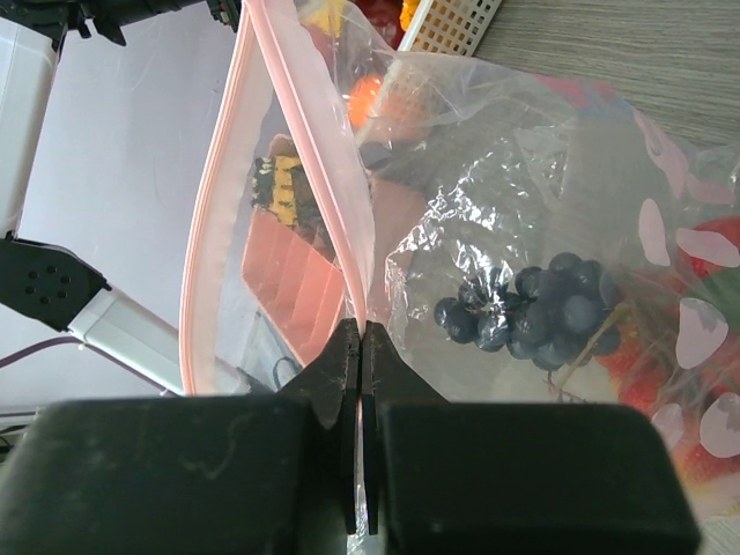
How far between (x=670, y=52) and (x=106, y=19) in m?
0.476

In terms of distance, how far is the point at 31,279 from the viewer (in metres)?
0.391

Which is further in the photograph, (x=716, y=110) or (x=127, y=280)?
(x=127, y=280)

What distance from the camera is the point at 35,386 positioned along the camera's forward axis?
72.3 centimetres

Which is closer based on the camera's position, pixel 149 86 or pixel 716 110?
pixel 716 110

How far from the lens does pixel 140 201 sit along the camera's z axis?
0.665 metres

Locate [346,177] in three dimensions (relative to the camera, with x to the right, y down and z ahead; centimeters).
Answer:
(-0.6, -2.2, 10.1)

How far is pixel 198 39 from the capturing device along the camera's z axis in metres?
0.597

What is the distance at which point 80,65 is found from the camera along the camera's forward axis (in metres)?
0.554

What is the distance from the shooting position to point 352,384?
91 mm

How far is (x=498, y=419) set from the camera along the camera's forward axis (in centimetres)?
3.4

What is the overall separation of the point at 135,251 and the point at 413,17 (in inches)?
21.38

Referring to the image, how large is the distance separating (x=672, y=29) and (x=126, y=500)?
1.324 ft

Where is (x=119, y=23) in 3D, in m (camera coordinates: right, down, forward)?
(-0.241, -0.242, 0.428)

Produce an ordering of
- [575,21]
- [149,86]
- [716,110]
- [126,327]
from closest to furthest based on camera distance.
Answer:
[716,110] < [575,21] < [126,327] < [149,86]

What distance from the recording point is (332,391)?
0.280 ft

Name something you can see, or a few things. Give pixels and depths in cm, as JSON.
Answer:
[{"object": "pink zipper", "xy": [217, 197], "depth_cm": 12.4}]

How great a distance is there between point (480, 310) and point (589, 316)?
0.132ft
